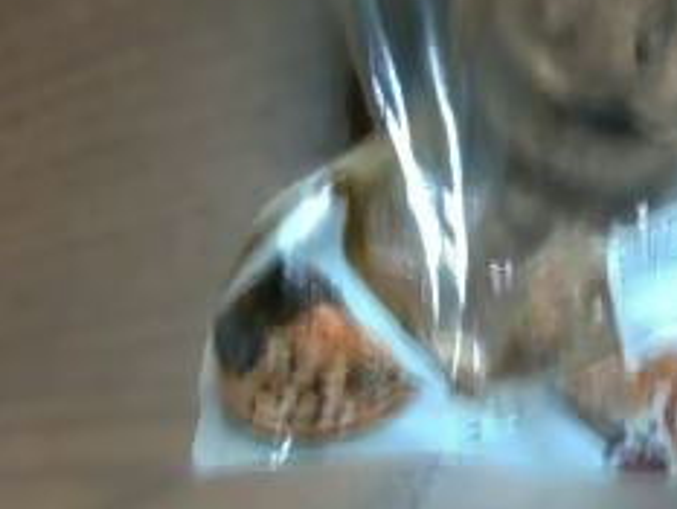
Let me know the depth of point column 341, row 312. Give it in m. 0.159 meters
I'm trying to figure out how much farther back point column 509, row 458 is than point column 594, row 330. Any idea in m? 0.053 meters
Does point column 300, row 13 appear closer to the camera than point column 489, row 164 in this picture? nope
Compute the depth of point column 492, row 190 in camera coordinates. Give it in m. 0.137 meters
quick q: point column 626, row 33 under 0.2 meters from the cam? yep
